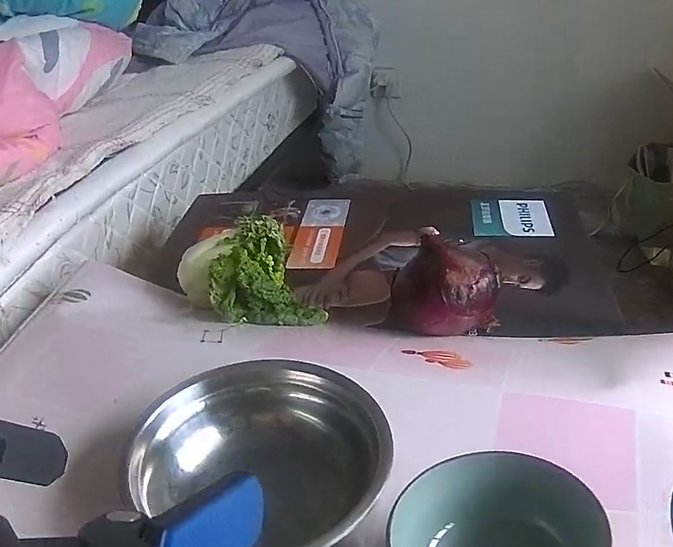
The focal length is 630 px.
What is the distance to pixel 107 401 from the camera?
0.50 meters

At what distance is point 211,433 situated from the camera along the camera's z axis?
0.43 meters

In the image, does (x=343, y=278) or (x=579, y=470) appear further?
(x=343, y=278)

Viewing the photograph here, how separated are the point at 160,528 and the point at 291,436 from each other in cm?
33.8

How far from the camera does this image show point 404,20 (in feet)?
5.71

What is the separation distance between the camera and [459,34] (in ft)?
5.62

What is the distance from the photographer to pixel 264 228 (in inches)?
25.96

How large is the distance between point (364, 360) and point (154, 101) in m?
0.76

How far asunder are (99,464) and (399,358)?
25.5 cm

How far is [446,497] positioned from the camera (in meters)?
0.34

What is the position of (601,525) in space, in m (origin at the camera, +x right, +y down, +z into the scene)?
(0.134, 0.131, 0.297)

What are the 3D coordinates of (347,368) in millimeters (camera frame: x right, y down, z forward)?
(8, 74, 507)

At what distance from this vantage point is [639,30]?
5.052 ft

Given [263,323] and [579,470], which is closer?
[579,470]

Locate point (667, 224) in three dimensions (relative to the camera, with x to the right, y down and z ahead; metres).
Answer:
(0.808, -0.135, 1.445)

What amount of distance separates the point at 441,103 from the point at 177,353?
1463 millimetres

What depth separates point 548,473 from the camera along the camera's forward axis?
334 millimetres

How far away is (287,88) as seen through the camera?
1.54m

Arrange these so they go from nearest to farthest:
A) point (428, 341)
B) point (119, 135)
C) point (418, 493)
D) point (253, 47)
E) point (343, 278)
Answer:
point (418, 493)
point (428, 341)
point (343, 278)
point (119, 135)
point (253, 47)

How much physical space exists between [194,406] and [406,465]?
0.493 ft

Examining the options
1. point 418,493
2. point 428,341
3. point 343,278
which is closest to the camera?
point 418,493

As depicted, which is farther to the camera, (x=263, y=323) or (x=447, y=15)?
(x=447, y=15)

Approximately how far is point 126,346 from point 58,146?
20.99 inches
